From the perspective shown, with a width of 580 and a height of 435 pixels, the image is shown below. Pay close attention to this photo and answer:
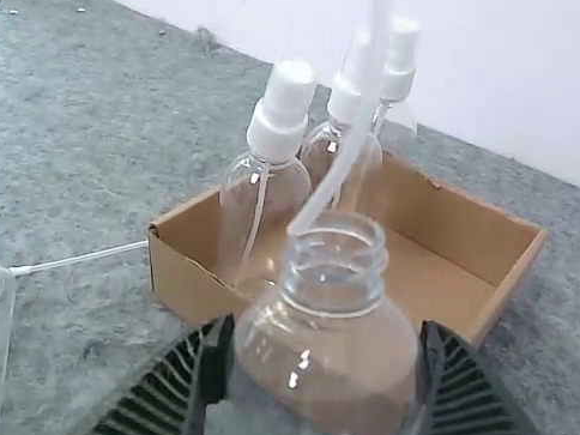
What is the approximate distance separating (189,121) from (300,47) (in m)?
0.148

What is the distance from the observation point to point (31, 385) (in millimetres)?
253

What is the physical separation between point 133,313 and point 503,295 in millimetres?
190

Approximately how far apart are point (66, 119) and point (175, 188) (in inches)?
4.69

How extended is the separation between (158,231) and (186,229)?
20mm

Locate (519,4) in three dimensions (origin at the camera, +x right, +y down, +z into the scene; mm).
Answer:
(171, -159, 402)

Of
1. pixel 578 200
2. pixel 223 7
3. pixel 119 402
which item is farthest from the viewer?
pixel 223 7

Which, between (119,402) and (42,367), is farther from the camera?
(42,367)

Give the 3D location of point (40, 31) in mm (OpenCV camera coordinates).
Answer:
(-242, -180, 536)

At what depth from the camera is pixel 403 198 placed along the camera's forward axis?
1.148 feet

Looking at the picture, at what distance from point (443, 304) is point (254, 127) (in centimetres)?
16.6

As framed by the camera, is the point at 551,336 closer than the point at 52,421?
No

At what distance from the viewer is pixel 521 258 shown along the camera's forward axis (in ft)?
0.923

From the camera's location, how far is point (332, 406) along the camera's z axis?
109 millimetres

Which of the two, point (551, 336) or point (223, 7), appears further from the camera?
point (223, 7)

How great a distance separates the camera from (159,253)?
10.68 inches

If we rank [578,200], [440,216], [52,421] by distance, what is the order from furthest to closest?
[578,200], [440,216], [52,421]

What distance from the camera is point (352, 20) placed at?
1.579 ft

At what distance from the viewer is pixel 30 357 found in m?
0.263

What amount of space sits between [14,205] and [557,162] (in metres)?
0.405

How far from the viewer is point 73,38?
53.4 centimetres

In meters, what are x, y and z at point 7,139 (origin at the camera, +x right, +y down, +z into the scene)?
(-0.202, -0.056, 0.395)

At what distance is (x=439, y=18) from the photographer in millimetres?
440
